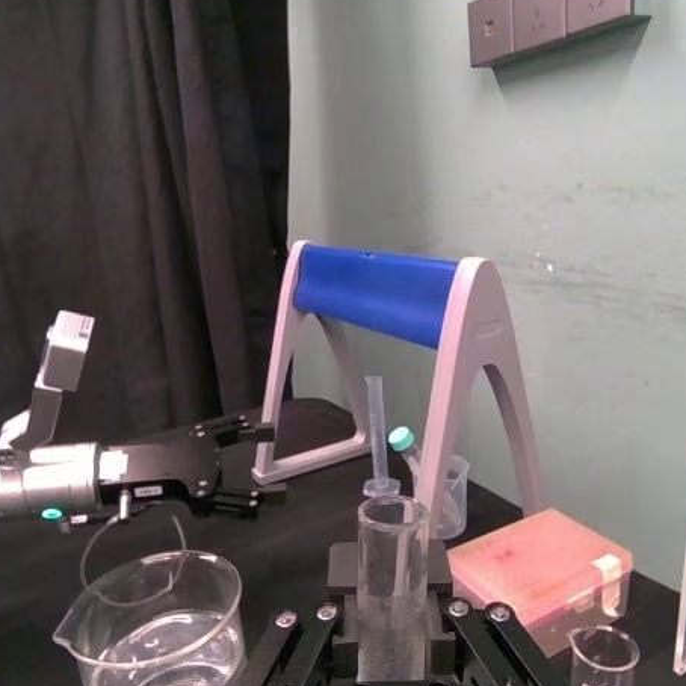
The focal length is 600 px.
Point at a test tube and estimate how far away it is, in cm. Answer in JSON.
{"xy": [384, 605], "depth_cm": 14.5}
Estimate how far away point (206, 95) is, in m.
0.95
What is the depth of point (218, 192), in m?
0.98
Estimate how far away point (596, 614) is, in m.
0.43
